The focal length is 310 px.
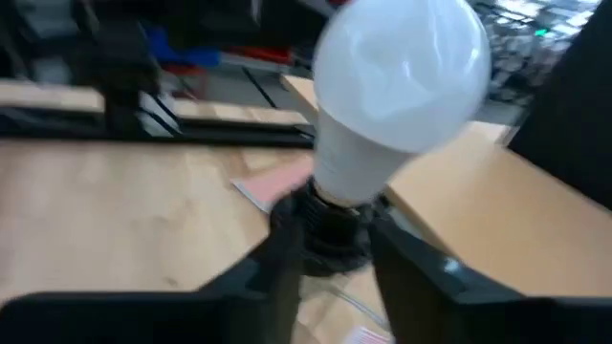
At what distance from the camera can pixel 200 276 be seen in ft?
1.104

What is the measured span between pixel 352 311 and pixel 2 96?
0.620 meters

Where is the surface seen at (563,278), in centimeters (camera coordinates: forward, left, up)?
(50.6, -42.2, -17.4)

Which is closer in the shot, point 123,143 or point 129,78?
point 129,78

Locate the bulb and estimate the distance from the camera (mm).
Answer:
[402, 86], 90 mm

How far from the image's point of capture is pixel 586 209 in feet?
2.645

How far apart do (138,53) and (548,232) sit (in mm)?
808

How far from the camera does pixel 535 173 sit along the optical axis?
3.065 feet

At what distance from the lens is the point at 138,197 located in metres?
0.405

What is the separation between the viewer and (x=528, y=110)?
1.069 metres

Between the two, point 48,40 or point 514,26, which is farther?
point 514,26

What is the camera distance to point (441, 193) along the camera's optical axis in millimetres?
636

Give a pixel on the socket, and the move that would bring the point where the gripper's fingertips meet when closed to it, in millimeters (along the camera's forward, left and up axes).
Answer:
(330, 225), offset (21, 1, -3)

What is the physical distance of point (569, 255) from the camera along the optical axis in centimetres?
57.5

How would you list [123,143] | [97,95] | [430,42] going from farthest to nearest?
[97,95] → [123,143] → [430,42]

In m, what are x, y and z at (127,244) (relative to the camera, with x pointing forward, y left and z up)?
(0.343, 0.201, -0.080)

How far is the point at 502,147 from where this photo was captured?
107.3 centimetres

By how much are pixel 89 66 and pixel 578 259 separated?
85.8 centimetres

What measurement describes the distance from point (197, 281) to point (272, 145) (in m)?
0.331
